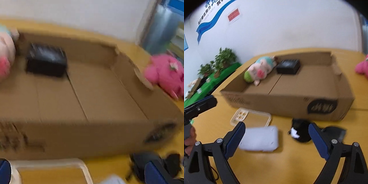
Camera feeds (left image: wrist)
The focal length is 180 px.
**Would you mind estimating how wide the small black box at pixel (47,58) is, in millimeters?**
96 mm

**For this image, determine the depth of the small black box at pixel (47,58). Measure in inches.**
15.5 in

